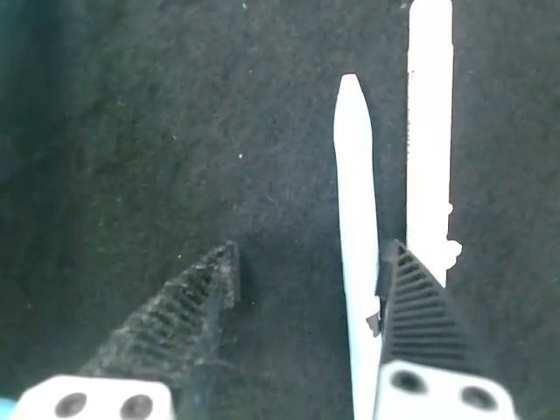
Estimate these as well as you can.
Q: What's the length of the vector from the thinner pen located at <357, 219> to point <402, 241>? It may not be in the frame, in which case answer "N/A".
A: approximately 0.7 inches
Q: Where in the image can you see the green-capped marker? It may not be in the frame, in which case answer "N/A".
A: N/A
